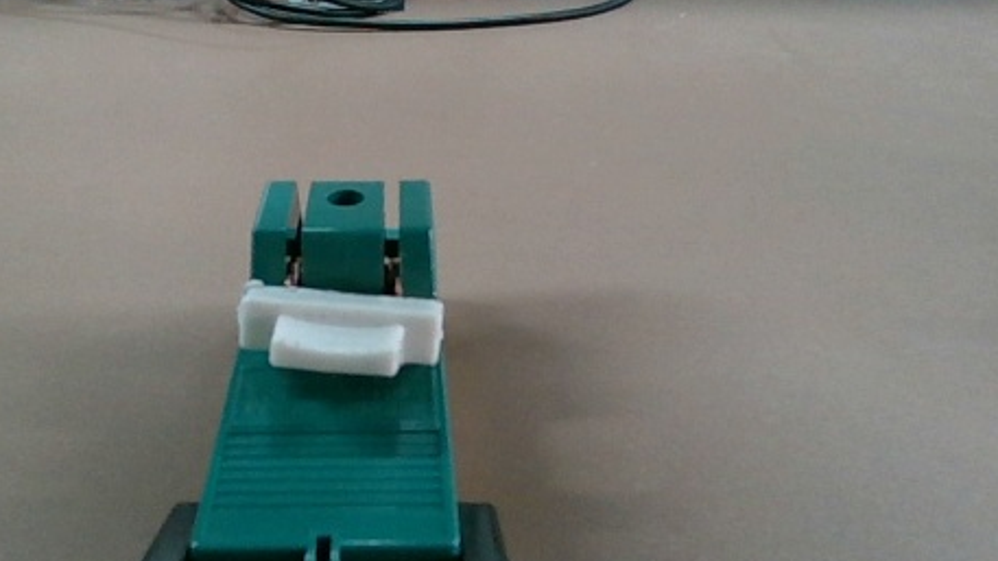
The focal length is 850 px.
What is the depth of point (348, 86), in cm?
42.5
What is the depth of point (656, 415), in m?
0.203
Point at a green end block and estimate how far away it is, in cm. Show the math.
Location: (343, 223)
Endpoints: (302, 237), (385, 237)
Apparent span = 385 - 302 = 83 px
Physical span: about 1.8 cm
Distance from the camera = focal length * physical span / apparent span = 850 * 1.8 / 83 = 18.4 cm
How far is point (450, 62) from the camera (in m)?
0.459
